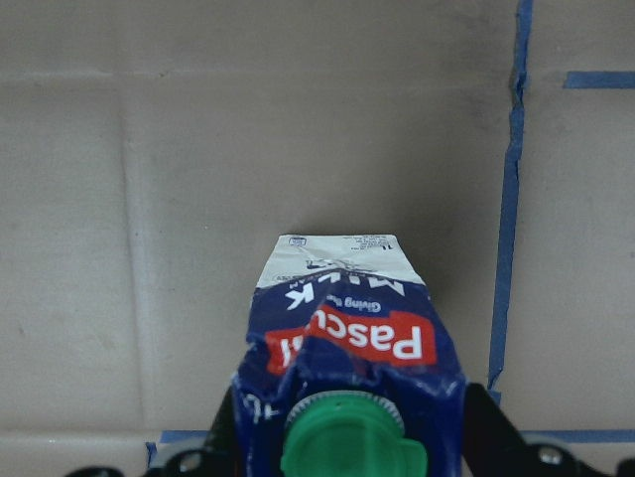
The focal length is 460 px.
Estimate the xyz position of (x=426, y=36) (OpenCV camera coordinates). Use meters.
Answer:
(0.062, -0.118, 0.267)

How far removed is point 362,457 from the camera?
110 millimetres

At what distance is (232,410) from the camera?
0.130 metres

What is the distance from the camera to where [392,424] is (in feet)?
0.369

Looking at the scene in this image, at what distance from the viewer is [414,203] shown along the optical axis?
0.286m

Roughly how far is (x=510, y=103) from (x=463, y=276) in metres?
0.109

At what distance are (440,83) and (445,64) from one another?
0.012m

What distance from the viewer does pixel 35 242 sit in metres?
0.292

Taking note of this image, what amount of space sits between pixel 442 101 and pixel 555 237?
11.1cm

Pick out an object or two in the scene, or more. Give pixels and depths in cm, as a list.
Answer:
- green cap [347,447]: 11.1 cm

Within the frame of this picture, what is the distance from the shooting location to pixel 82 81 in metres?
0.273

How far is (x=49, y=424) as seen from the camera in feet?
1.039

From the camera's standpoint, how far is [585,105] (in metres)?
0.274

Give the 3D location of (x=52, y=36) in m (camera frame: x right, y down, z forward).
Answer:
(-0.156, -0.119, 0.268)

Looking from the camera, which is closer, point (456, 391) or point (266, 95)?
point (456, 391)

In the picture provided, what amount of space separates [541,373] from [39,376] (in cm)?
33.7

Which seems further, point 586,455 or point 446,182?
point 586,455
